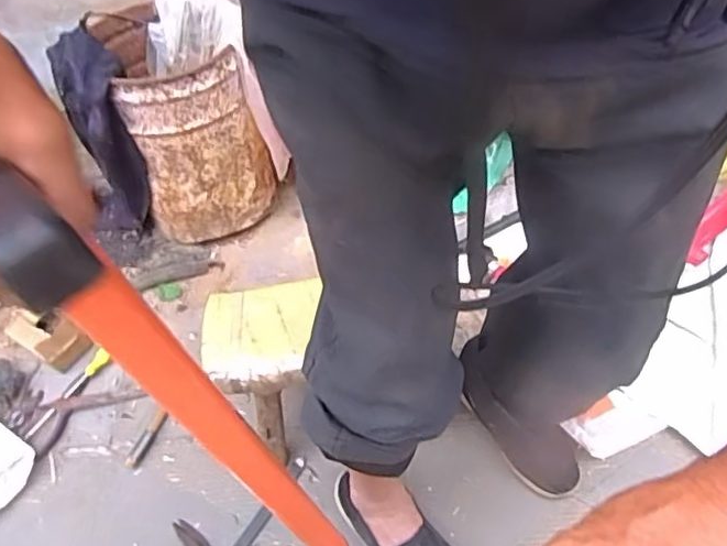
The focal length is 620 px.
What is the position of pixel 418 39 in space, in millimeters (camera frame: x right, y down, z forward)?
(33, -136, 371)

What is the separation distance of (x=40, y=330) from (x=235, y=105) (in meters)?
0.53

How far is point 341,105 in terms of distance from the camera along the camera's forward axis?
0.42 meters

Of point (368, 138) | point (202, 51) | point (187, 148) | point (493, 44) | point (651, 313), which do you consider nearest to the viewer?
point (493, 44)

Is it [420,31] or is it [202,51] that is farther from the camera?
[202,51]

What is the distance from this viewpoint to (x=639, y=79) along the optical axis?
1.353 ft

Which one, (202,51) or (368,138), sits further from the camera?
(202,51)

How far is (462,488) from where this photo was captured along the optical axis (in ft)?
3.06

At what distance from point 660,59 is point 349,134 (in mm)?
207

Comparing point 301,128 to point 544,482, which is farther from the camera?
point 544,482

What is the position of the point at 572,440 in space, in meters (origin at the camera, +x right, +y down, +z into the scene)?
(0.329, 0.263, 0.949)

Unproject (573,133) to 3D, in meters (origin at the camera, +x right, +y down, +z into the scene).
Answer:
(0.147, -0.096, 0.436)

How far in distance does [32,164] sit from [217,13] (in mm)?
1055

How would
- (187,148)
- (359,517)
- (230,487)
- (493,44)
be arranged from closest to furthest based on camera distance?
(493,44) → (359,517) → (230,487) → (187,148)

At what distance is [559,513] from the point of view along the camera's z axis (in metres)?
0.91

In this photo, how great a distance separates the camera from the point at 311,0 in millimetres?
380

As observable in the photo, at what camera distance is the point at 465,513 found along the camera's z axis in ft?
3.00

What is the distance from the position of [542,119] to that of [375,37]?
128 millimetres

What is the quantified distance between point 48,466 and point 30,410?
11.8 centimetres

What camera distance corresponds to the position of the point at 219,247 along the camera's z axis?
4.298 ft

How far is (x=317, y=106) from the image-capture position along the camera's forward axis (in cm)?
42.4

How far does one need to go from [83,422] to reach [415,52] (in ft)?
3.07

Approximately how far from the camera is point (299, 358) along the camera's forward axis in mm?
836
